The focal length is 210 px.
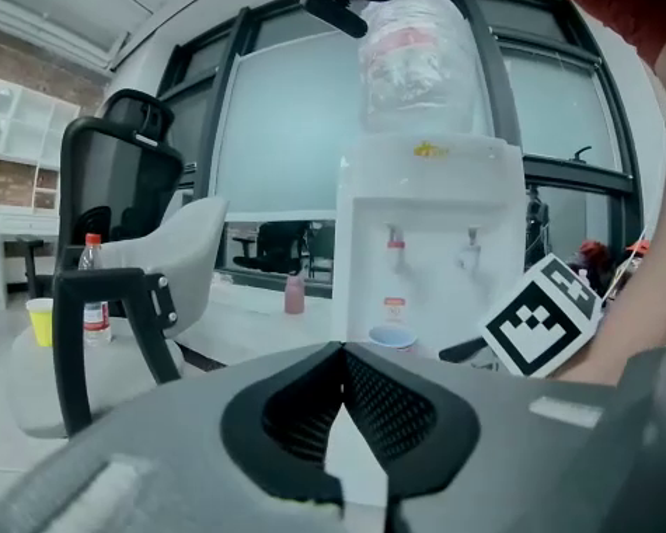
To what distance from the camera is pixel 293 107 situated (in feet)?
3.279

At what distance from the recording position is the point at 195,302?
312 mm

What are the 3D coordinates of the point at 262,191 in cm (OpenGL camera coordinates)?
(-40.1, 42.1, -111.9)

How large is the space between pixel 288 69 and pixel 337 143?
662 millimetres

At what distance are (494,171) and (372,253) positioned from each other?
22.7 cm

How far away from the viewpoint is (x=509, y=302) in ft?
0.437

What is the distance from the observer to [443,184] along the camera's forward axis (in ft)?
0.887

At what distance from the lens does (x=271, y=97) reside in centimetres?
102.7

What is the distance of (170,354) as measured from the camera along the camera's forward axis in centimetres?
25.8

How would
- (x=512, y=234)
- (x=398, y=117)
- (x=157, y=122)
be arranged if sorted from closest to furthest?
(x=512, y=234) → (x=398, y=117) → (x=157, y=122)

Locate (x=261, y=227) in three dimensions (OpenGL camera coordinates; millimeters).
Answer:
(-412, 217, -1167)

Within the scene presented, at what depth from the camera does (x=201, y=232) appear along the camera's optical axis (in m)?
0.384

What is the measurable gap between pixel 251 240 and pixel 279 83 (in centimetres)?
99.6

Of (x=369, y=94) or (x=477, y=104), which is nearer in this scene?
(x=369, y=94)

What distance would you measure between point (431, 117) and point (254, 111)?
123.1 centimetres

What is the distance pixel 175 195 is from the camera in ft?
4.586

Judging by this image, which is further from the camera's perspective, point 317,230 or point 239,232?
point 239,232

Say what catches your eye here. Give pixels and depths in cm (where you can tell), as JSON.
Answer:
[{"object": "yellow cup", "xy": [37, 319]}, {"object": "dispenser", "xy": [426, 237], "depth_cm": 31.2}, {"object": "bottle", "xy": [97, 321]}]
